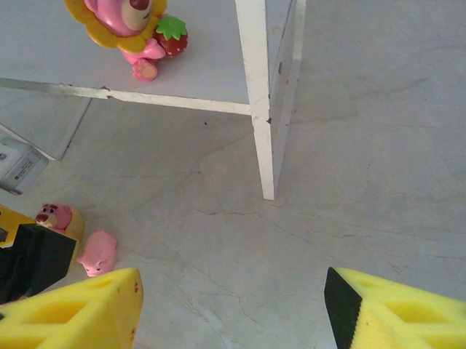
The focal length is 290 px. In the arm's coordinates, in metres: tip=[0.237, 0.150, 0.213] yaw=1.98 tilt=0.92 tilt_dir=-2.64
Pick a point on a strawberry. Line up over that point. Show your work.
Strawberry: pixel (170, 33)
Where the gripper would land: (259, 303)
Gap right in the picture ≈ -0.036 m
Gap up in the picture ≈ 0.139 m
Picture right, in the arm's axes = (cos(yaw), sin(yaw)) = (cos(1.98), sin(1.98)) = (-0.398, 0.917)
Picture up, in the arm's axes = (-sin(yaw), cos(yaw)) = (-0.917, -0.398)
Move = gap right · picture right + gap up · picture up = -0.036 · (-0.398, 0.917) + 0.139 · (-0.917, -0.398) = (-0.113, -0.088) m
Target = tip + move = (0.237, 0.150) + (-0.113, -0.088) = (0.124, 0.062) m
Length of the move = √((-0.113)² + (-0.088)²) = 0.143 m
Lined up already (within 0.02 m)? 0.143 ≥ 0.02, so no
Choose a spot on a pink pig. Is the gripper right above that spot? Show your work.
Pink pig: pixel (97, 259)
Where the gripper would land: (259, 303)
Gap right in the picture ≈ -0.160 m
Gap up in the picture ≈ 0.041 m
Picture right, in the arm's axes = (cos(yaw), sin(yaw)) = (cos(1.98), sin(1.98)) = (-0.398, 0.917)
Picture up, in the arm's axes = (-sin(yaw), cos(yaw)) = (-0.917, -0.398)
Move = gap right · picture right + gap up · picture up = -0.160 · (-0.398, 0.917) + 0.041 · (-0.917, -0.398) = (0.026, -0.163) m
Target = tip + move = (0.237, 0.150) + (0.026, -0.163) = (0.263, -0.013) m
Length of the move = √(0.026² + (-0.163)²) = 0.165 m
Lined up (within 0.02 m)? 0.165 ≥ 0.02, so no
